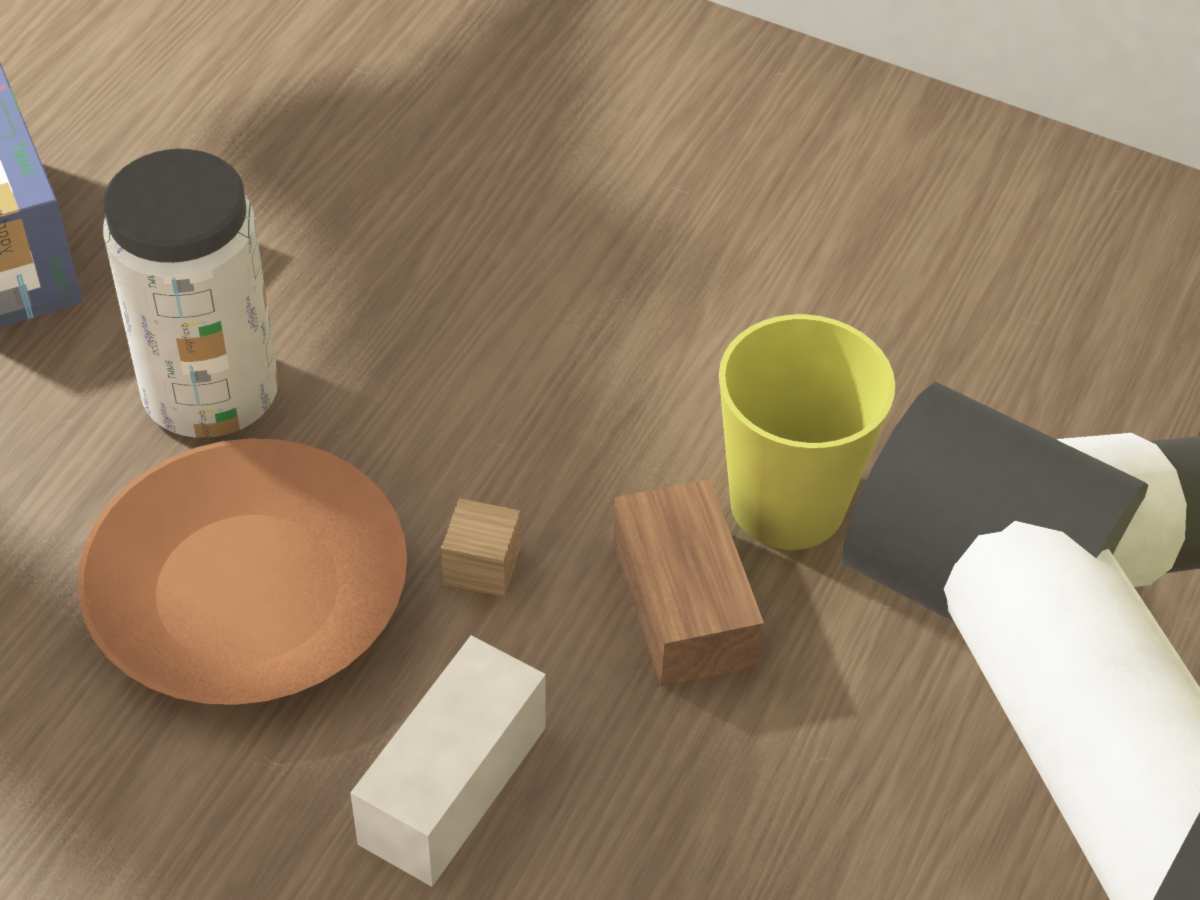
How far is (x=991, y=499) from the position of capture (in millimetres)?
743

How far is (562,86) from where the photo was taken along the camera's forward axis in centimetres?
127.6

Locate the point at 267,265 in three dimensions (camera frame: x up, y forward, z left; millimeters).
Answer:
(105, 1175, 189)

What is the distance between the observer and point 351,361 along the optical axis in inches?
44.53

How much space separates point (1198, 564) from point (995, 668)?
14.0 centimetres

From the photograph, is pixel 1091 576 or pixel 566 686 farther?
pixel 566 686

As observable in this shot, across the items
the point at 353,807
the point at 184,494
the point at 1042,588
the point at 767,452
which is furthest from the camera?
the point at 184,494

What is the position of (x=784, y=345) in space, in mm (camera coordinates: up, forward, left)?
(52, 1035, -92)

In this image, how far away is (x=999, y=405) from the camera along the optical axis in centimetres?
112.2

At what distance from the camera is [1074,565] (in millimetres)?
722

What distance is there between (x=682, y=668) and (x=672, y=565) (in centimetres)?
5.0

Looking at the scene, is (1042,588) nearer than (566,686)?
Yes

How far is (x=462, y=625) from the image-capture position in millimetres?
1024

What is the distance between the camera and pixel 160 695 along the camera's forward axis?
994 millimetres

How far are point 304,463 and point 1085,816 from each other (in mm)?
510

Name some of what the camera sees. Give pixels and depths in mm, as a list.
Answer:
- block (687, 582): 997 mm
- cup (806, 404): 1063 mm

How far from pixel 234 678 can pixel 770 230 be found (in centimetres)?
42.1

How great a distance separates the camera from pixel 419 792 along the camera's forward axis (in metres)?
0.911
